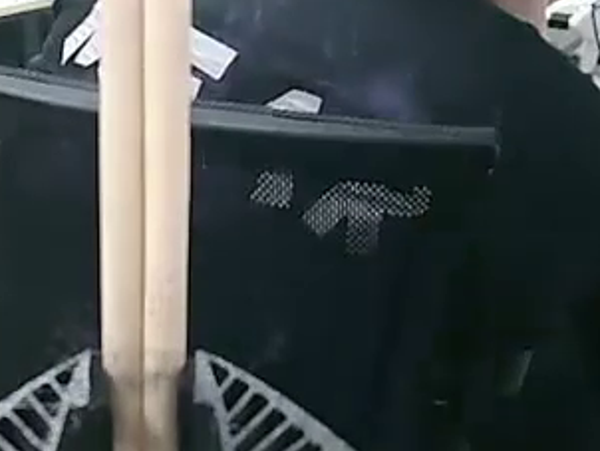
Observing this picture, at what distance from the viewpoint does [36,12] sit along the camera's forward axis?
1.948 meters

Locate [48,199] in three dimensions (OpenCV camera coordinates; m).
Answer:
(-0.152, -0.016, 0.533)

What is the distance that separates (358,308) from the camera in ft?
1.814

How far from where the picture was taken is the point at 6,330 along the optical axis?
23.74 inches

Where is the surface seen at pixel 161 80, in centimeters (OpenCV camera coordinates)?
(-1.8, -1.9, 11.7)

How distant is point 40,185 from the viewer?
20.87 inches

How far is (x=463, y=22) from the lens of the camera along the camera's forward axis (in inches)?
22.57

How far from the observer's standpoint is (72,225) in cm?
53.9

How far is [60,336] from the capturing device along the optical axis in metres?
0.585

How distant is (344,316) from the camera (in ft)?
1.817

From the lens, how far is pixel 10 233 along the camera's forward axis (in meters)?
0.558

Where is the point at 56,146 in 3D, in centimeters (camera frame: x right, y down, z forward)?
(-14.2, -4.7, 51.5)
